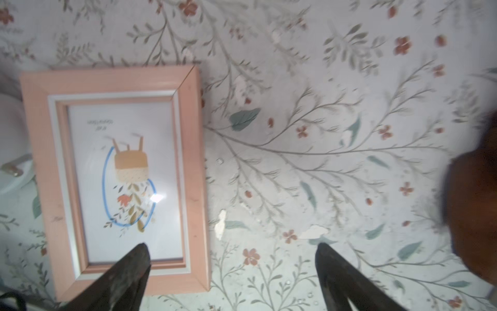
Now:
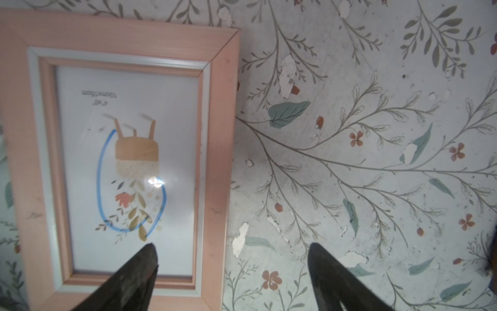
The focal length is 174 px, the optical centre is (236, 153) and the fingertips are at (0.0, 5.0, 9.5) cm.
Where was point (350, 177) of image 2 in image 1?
[302, 162]
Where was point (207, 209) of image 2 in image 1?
[187, 199]
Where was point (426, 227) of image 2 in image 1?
[373, 197]
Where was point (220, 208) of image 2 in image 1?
[197, 197]
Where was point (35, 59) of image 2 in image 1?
[53, 103]
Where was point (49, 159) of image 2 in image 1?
[66, 174]
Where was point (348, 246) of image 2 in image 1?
[310, 220]
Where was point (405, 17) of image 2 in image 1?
[323, 37]
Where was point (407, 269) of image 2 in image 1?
[364, 234]
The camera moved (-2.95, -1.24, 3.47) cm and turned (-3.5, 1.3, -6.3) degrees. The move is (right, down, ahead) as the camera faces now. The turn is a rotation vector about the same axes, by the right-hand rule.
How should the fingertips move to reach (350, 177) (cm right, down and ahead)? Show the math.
Same point in image 1: (302, 162)
Lens distortion: small
Corrected for the turn = (302, 162) rotated by (3.5, -1.3, 6.3) degrees = (297, 158)
Disparity in x = 297 - 350 = -53 px
Pixels from centre = 297 - 236 = 61 px
Depth = (focal length * move right - pixels from centre * move ahead) / disparity = (174 * (-2.95) - 61 * 3.47) / (-53) = (-513.3 - 211.67) / (-53) = -724.97 / (-53) = 13.7 cm
Right of the camera ~ 9.0 cm
Down from the camera ~ 1.7 cm
Offset = (right, down, depth) - fingertips = (9.0, 1.7, 13.7) - (0.0, 5.0, 9.5) = (9.0, -3.3, 4.2) cm
Between the fingers? no
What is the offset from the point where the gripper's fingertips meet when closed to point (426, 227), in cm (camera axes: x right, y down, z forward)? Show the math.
Same point in image 1: (373, 197)
Lens distortion: small
Corrected for the turn = (373, 197) rotated by (3.5, -1.3, 6.3) degrees = (360, 199)
Disparity in x = 360 - 426 = -66 px
Pixels from centre = 360 - 236 = 124 px
Depth = (focal length * move right - pixels from centre * move ahead) / disparity = (174 * (-2.95) - 124 * 3.47) / (-66) = (-513.3 - 430.28) / (-66) = -943.58 / (-66) = 14.3 cm
Right of the camera ~ 15.7 cm
Down from the camera ~ 5.7 cm
Offset = (right, down, depth) - fingertips = (15.7, 5.7, 14.3) - (0.0, 5.0, 9.5) = (15.7, 0.7, 4.8) cm
Between the fingers? no
